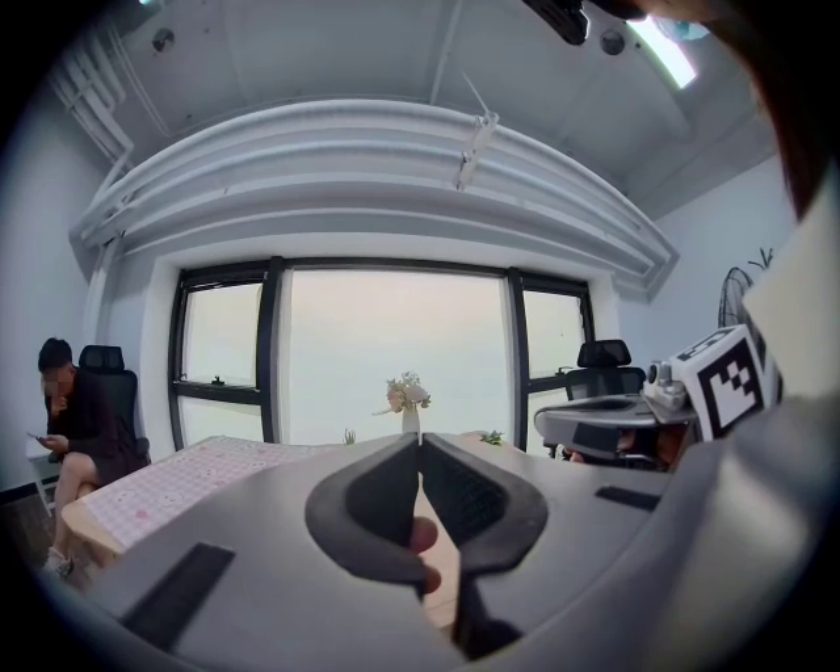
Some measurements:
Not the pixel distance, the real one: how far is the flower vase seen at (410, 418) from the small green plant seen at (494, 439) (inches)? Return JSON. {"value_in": 13.2}
